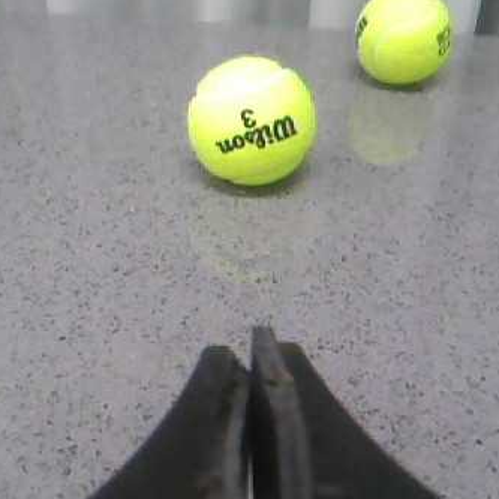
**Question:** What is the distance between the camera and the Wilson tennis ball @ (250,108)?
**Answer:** Roughly 36 cm.

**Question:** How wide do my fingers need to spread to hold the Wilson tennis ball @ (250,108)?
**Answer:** The Wilson tennis ball @ (250,108): about 6 cm.

